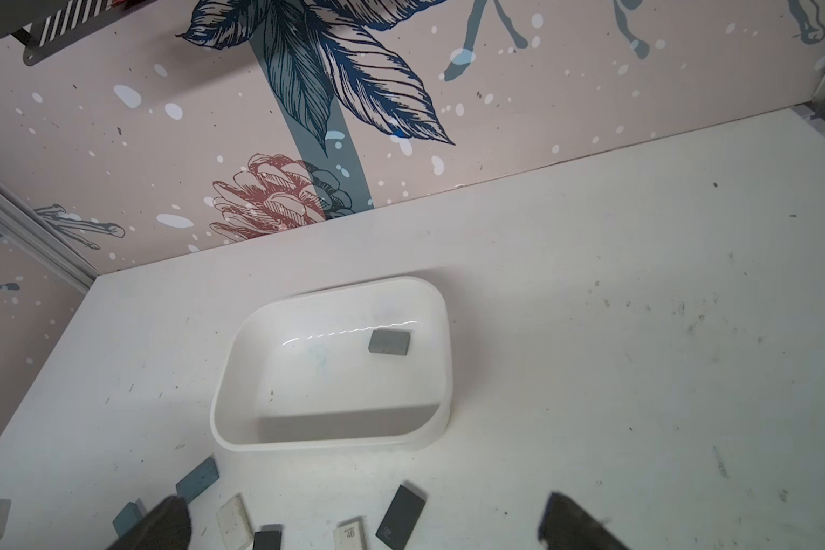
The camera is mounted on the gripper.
**Which side of the frame, left or right, is free of the blue eraser at pixel (201, 478)?**
right

**In a horizontally flipped copy of this photo, is the dark grey eraser at pixel (388, 341) to the left or right of the blue eraser at pixel (201, 478)?**
left

**Reading the image line by line, starting at the top like a page of text, which of the black eraser at pixel (406, 507) or the dark grey eraser at pixel (388, 341) comes later?**
the black eraser

